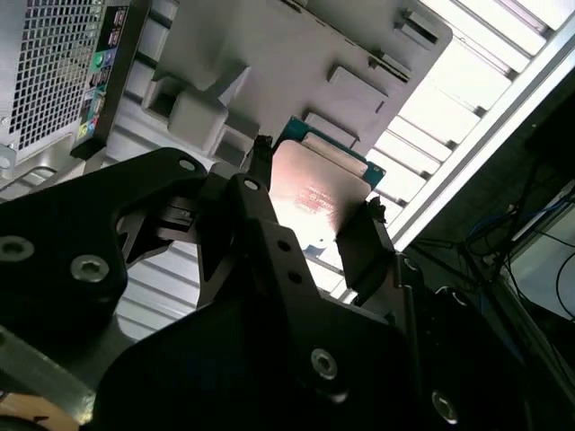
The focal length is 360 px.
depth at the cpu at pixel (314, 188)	14.4 centimetres
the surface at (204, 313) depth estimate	7.1 centimetres
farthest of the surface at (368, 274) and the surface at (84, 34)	The surface at (84, 34)
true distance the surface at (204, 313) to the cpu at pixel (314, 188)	8.4 centimetres
